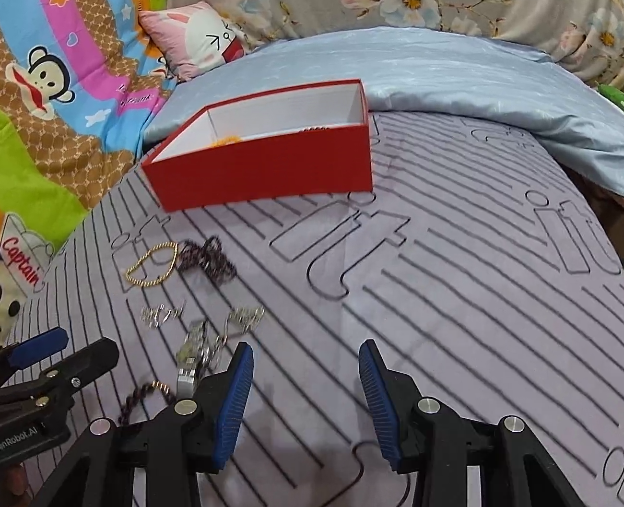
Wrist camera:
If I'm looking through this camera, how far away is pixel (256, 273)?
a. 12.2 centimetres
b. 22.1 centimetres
b
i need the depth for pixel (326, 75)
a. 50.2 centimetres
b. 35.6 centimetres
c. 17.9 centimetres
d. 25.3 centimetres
a
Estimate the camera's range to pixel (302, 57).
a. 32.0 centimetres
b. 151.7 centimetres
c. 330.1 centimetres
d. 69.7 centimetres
d
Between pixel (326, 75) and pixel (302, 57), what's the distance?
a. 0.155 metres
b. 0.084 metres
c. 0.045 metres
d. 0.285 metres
d
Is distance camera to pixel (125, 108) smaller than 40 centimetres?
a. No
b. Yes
a
